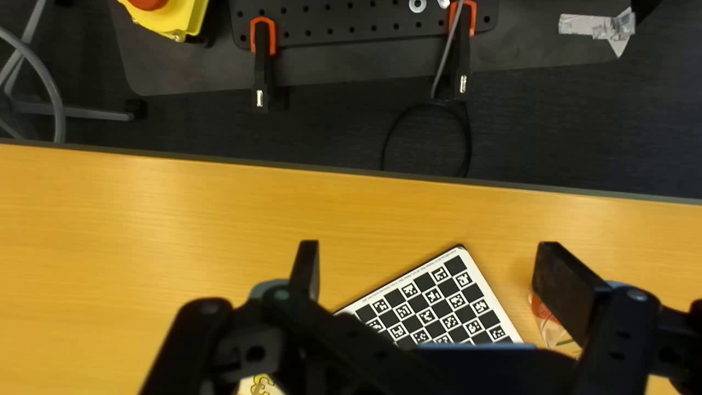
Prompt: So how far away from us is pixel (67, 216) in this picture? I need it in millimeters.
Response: About 460 mm.

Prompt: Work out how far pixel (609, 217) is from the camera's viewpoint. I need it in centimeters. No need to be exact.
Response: About 44 cm.

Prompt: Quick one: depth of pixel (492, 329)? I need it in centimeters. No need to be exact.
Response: About 47 cm.

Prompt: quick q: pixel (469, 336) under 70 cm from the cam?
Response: Yes.

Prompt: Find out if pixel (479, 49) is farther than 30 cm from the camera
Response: Yes.

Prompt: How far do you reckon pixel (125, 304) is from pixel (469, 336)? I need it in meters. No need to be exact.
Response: About 0.42 m.

